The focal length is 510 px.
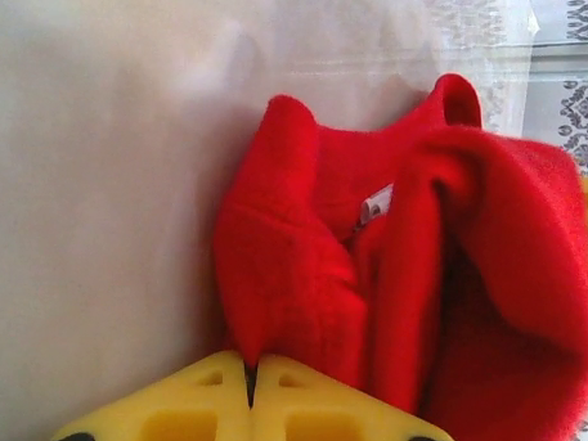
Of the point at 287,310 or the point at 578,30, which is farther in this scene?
the point at 578,30

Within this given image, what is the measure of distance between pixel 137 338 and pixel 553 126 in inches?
27.67

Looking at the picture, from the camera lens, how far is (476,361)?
89 mm

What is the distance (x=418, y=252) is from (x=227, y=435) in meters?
0.04

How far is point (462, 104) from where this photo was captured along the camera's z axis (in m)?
0.20

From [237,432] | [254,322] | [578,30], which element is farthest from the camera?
[578,30]

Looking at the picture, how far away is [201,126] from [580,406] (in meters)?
0.07

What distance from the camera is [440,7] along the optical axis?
0.22m

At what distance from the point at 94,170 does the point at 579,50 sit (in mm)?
708

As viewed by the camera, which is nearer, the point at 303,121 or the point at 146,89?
the point at 146,89

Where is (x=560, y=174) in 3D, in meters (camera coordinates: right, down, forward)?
(0.051, -0.009, 0.102)

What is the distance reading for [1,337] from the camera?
5.8 centimetres

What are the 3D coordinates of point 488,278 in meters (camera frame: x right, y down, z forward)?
(0.031, 0.009, 0.085)

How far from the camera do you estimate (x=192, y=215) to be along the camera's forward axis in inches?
3.45

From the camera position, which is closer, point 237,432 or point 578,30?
point 237,432

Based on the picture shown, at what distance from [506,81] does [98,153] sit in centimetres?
43.2

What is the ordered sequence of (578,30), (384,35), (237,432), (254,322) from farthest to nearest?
(578,30), (384,35), (254,322), (237,432)

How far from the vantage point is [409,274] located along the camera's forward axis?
0.09m

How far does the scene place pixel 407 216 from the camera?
8.5 cm

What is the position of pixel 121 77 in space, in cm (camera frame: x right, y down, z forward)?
(-2.4, -2.0, 6.9)

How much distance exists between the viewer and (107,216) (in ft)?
0.23

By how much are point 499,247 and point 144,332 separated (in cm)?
5.8

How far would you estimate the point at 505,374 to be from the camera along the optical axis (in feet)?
0.28
